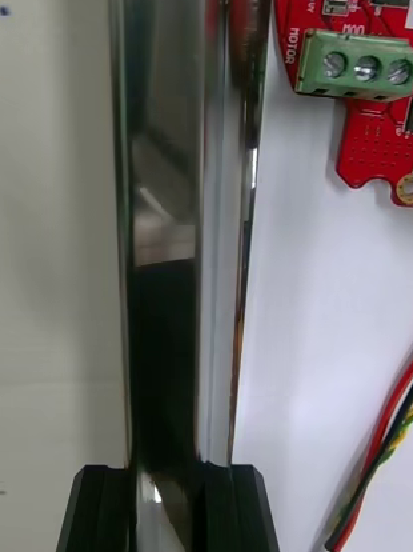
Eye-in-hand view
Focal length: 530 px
From where the picture was taken, the spot at (405, 107) is about 12 cm away.
The range from the camera to the spot at (53, 372) is 13 cm.
Relative to the camera, the spot at (287, 459) is deeper than the spot at (4, 394) by 2 cm.
Measured from the camera, the spot at (321, 264) is 13 cm away.
The distance separating the spot at (60, 479) and the spot at (405, 107) is roughly 13 cm.
The scene depth at the spot at (60, 479) is 15 cm.
From the lens, the spot at (20, 368) is about 13 cm away.
